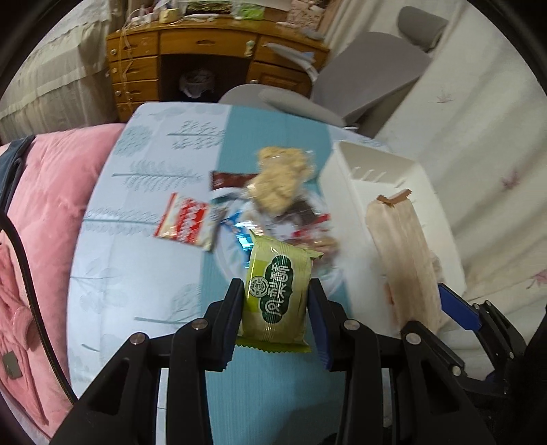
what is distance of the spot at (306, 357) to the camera 24.1 cm
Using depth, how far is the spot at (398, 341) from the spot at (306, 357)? 21.1 cm
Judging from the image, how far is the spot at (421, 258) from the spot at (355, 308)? 18.3 cm
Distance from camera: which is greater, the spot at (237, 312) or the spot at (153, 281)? The spot at (153, 281)
